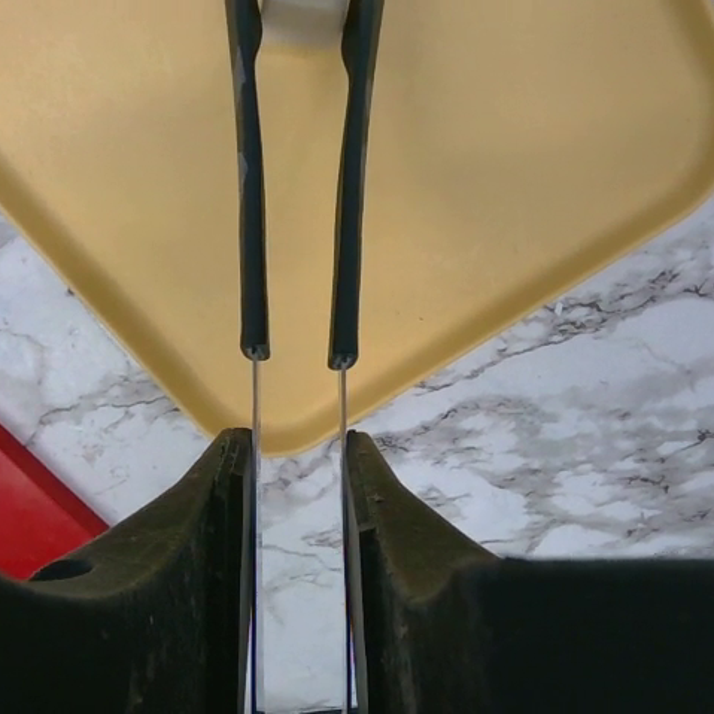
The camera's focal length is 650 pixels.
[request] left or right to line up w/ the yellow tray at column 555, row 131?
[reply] Right.
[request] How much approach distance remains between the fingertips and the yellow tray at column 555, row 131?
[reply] 118 mm.
